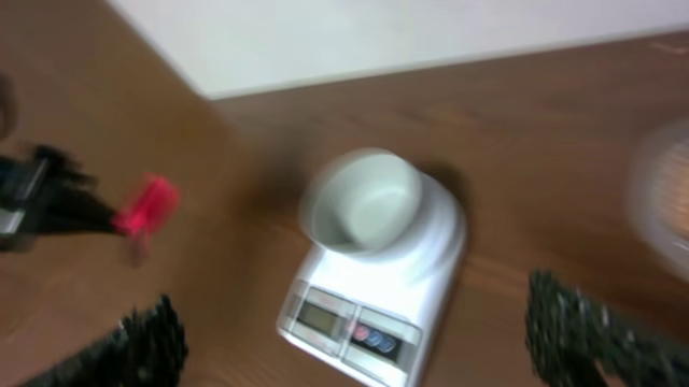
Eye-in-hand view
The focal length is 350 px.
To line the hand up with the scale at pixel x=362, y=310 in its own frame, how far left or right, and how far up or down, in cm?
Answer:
It's 1.9 cm to the right and 17.4 cm down in the gripper's frame.
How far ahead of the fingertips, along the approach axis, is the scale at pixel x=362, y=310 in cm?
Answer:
Something like 18.8 cm.
